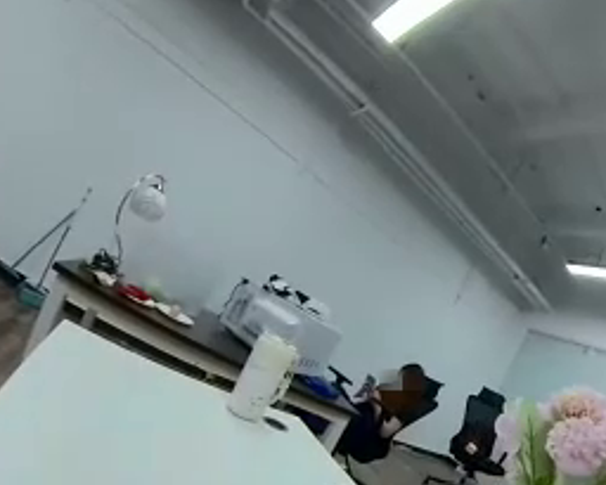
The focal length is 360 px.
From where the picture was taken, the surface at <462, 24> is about 2.81 metres away.
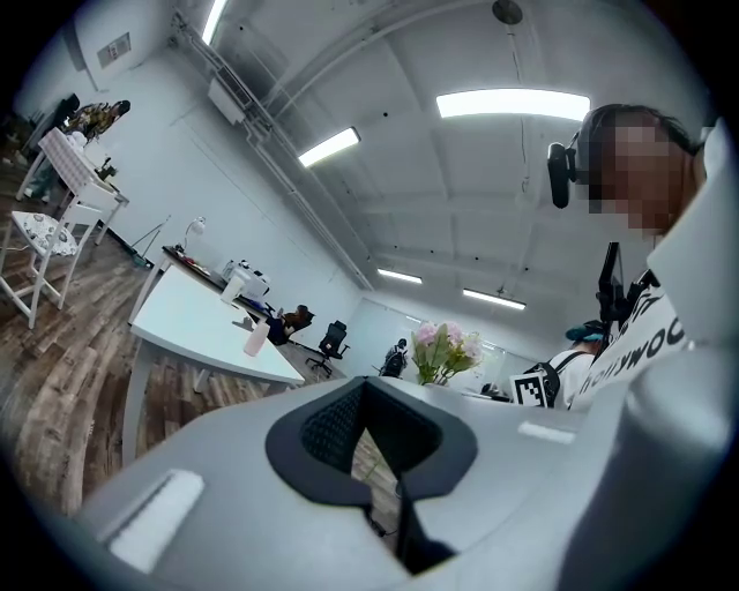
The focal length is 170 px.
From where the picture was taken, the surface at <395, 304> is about 5.34 metres away.
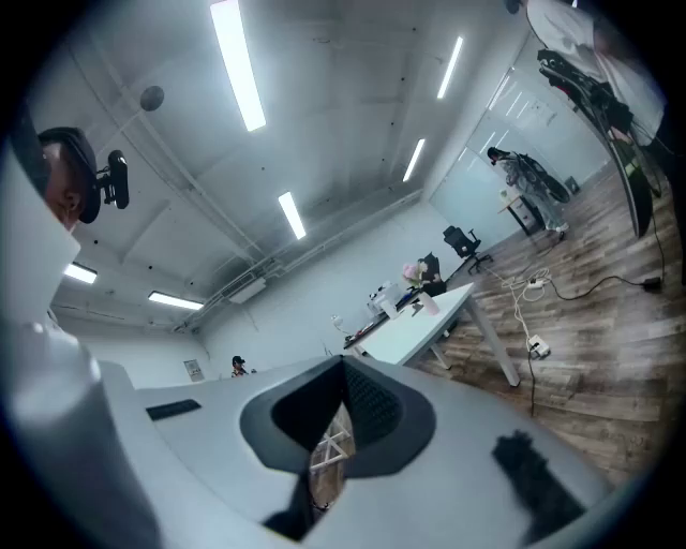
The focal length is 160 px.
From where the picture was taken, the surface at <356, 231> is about 4.54 metres away.
